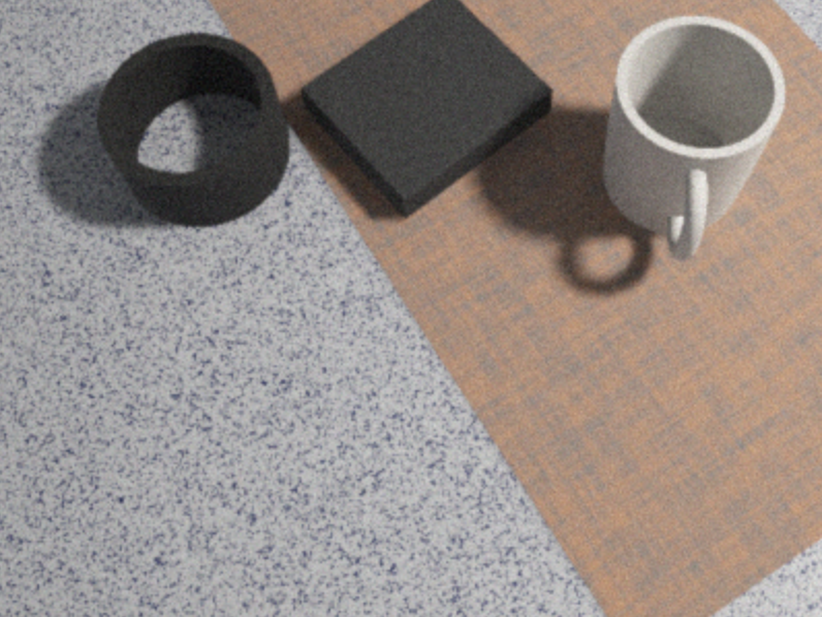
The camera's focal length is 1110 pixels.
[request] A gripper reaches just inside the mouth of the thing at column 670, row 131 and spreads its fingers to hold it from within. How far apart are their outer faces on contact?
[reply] ~6.9 cm
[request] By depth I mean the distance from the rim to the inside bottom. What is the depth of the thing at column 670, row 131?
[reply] ~8.1 cm
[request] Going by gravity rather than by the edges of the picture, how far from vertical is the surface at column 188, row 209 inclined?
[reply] ~0°
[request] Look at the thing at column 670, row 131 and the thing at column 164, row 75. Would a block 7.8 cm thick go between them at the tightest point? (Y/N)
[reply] Y
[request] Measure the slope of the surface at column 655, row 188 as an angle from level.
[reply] ~88°
